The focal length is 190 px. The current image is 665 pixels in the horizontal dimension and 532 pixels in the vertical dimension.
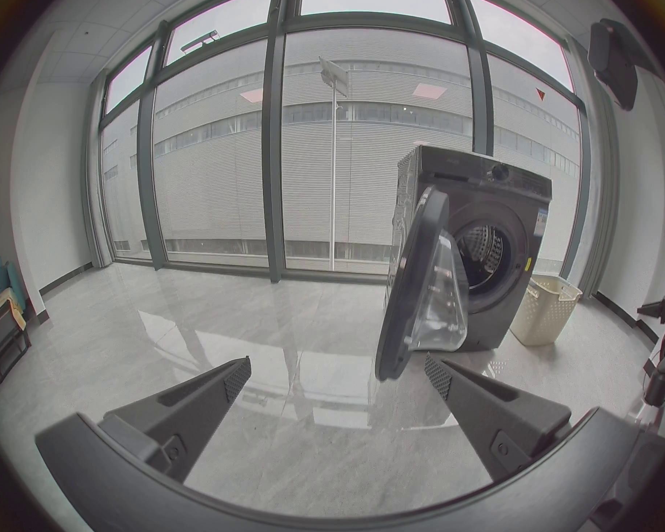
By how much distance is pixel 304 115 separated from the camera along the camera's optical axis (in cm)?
109.9

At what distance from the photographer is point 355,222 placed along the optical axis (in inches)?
53.44

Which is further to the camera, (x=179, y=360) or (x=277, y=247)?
(x=277, y=247)

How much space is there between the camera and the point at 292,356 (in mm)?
786

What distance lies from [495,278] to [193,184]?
218.0cm

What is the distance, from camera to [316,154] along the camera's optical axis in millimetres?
1202

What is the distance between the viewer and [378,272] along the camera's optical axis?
148.1 centimetres

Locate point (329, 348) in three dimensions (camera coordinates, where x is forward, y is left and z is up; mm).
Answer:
(842, 12, -384)

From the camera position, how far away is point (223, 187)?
1.345 meters

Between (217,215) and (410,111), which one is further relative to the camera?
(217,215)

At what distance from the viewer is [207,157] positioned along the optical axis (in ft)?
4.114

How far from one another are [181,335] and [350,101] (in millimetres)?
1779

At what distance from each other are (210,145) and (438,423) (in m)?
2.173

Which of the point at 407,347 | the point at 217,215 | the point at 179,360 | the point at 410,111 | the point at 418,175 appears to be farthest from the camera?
the point at 217,215

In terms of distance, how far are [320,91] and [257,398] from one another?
176.5 cm

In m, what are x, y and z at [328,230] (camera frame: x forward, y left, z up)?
(1.406, 0.033, 0.270)

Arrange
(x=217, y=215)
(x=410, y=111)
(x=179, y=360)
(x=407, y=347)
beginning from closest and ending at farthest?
(x=407, y=347)
(x=179, y=360)
(x=410, y=111)
(x=217, y=215)

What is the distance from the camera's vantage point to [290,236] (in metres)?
1.464

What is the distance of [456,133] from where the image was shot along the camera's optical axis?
3.300 feet

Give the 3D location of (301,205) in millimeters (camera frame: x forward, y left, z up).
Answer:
(1358, 227, 448)

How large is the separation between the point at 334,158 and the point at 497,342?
1.466 meters

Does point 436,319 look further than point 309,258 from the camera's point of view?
No

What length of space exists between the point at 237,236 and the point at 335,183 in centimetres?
93.3
